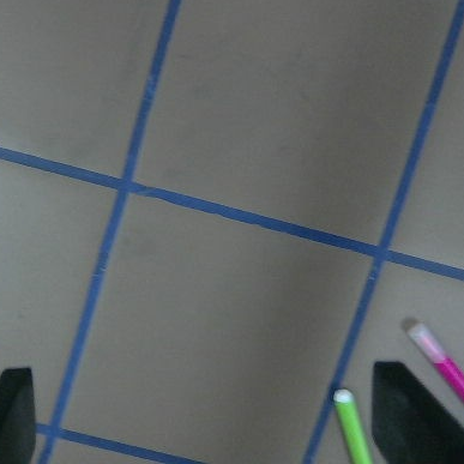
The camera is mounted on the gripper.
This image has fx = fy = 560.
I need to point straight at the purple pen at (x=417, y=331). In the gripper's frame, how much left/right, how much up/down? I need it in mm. 221mm to the right; 120mm down
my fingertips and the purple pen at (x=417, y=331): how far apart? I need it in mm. approximately 417mm
